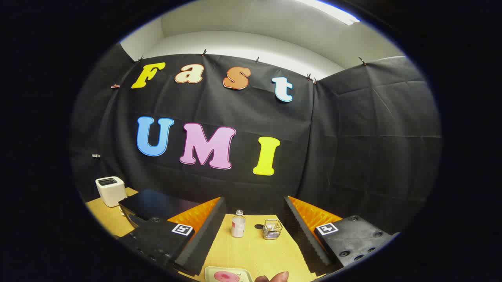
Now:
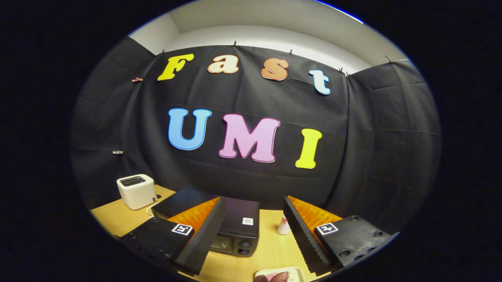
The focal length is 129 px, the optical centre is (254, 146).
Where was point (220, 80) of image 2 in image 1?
[184, 89]
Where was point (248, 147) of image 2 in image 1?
[206, 154]
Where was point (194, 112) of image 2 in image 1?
[159, 120]
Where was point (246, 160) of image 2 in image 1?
[204, 167]
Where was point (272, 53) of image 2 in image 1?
[238, 61]
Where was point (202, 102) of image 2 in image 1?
[166, 111]
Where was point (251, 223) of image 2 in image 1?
hidden
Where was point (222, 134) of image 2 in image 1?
[182, 142]
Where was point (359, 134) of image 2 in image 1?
[322, 140]
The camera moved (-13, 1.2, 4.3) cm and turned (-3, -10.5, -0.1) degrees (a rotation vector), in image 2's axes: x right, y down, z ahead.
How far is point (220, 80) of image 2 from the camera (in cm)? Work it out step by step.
Match in image 1: (184, 89)
Lens distortion: too large to triangulate
Depth by eye ≈ 77.7 cm
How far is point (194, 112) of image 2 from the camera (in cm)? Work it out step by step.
Match in image 1: (159, 120)
Lens distortion: too large to triangulate
Depth by eye ≈ 77.7 cm
